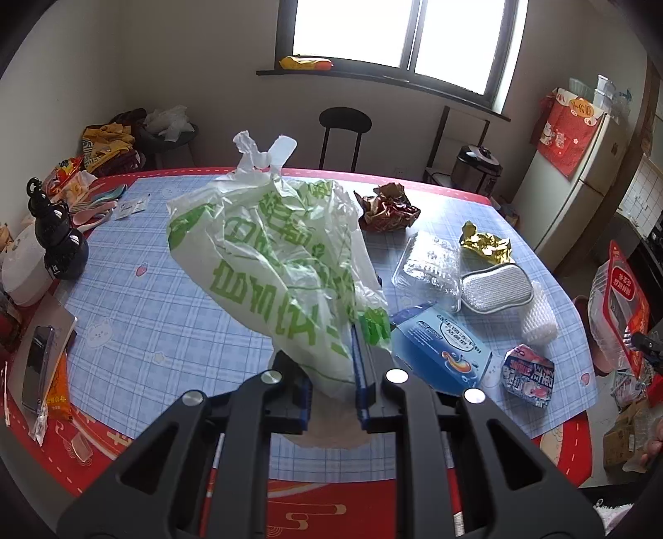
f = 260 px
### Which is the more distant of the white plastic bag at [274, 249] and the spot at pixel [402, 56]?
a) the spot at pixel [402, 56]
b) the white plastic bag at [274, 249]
a

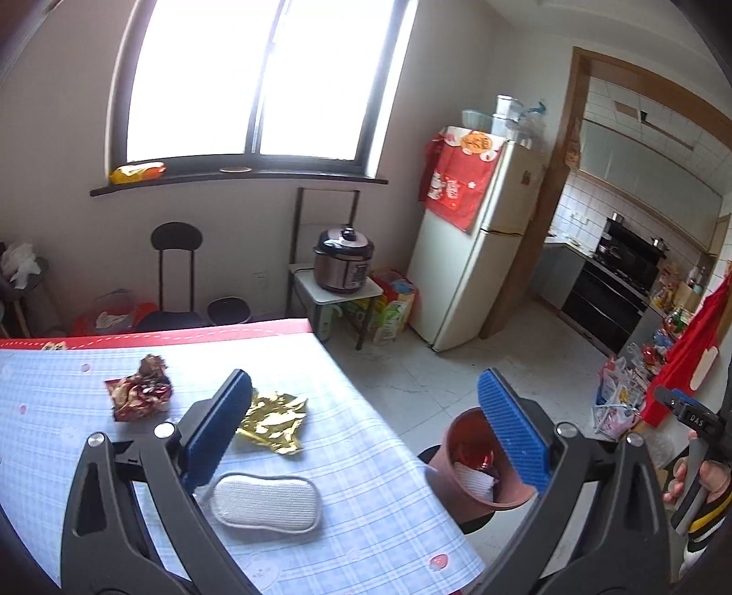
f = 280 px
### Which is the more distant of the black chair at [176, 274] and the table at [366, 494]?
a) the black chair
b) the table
a

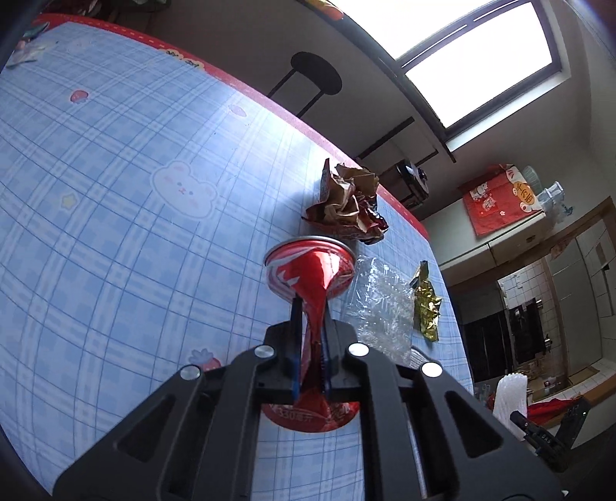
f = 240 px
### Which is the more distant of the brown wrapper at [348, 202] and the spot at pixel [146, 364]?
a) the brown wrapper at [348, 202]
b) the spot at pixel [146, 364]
a

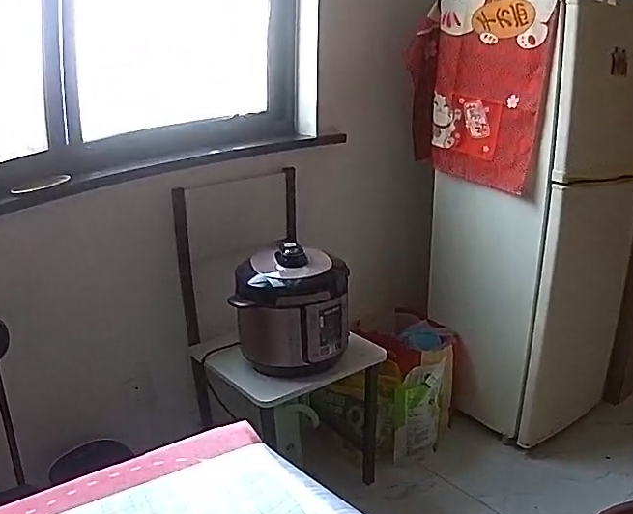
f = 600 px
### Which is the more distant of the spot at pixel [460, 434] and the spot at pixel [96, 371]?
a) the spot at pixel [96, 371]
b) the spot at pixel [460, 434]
b

